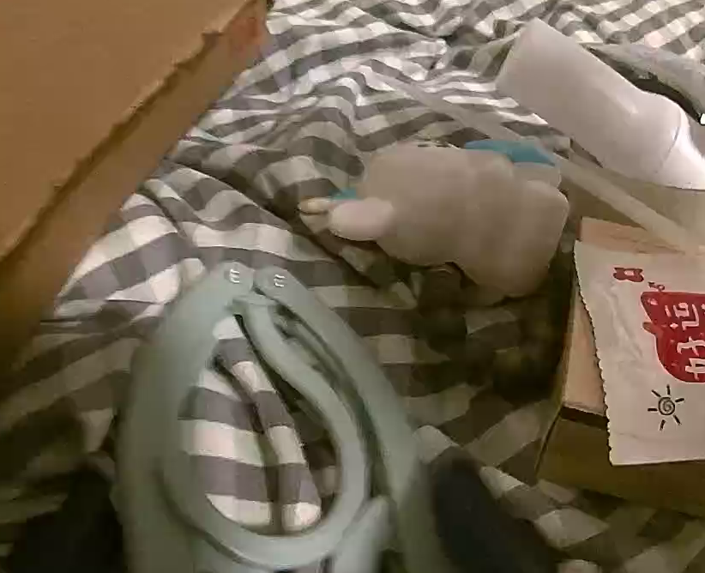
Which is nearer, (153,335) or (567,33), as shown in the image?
(153,335)

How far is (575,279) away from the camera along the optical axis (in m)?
0.120

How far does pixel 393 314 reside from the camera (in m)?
0.147

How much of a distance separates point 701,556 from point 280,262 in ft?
0.454

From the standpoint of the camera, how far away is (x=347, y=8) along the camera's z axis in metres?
0.264

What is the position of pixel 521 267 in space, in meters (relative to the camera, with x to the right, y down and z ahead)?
(0.047, -0.006, 0.140)

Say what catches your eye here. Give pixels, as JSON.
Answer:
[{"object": "pale green folding hanger", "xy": [275, 498]}]

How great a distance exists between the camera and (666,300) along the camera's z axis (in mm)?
110

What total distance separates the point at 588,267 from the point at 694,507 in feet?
0.211

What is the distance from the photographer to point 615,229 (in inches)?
5.21

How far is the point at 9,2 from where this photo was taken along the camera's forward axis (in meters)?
0.065

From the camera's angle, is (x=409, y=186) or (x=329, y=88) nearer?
(x=409, y=186)

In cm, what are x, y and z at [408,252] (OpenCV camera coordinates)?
(1.6, -1.0, 14.9)

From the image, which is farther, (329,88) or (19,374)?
(329,88)

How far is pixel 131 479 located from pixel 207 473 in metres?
0.016

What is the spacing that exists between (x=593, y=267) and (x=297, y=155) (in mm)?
101

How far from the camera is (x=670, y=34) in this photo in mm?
218

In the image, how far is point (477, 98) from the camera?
0.751 feet
